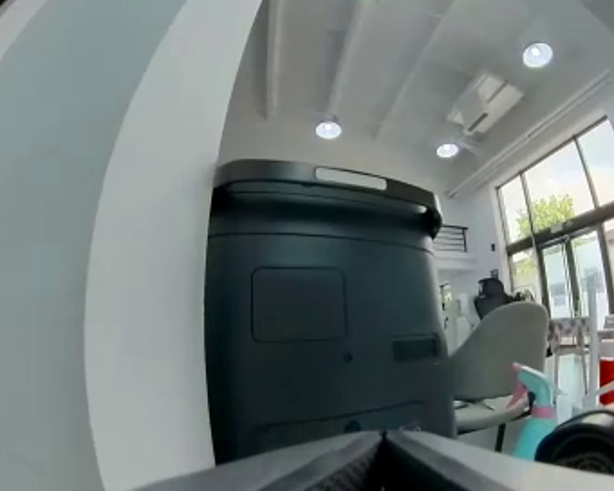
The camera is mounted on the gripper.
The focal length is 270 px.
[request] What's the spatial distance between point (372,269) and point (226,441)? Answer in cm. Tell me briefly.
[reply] I get 37.7 centimetres.
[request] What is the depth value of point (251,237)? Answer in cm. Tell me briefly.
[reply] Looks like 46.1 centimetres.
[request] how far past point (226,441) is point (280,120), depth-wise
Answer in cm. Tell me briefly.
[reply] By about 535.6 centimetres.
